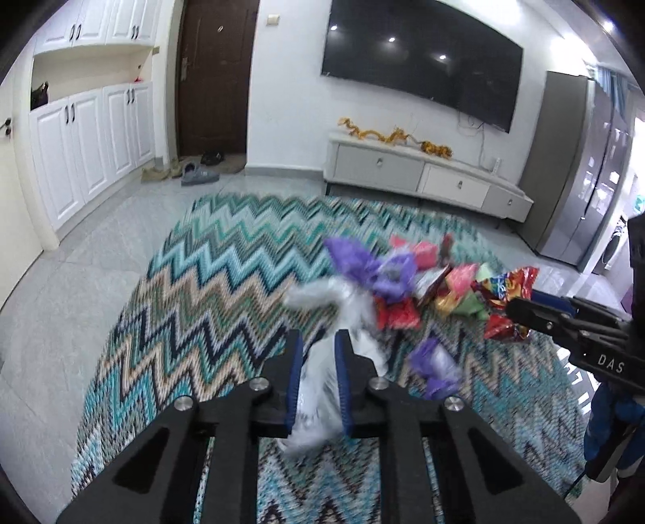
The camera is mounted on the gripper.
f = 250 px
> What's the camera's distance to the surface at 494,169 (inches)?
Approximately 63.3 in.
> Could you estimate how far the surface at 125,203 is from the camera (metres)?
1.337 m.
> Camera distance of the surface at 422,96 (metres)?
Maybe 1.278 m.
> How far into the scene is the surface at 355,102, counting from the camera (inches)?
54.4 in.
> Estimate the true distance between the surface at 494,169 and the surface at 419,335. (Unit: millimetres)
I'd say 2172 mm.
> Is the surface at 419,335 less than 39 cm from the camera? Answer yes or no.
Yes.
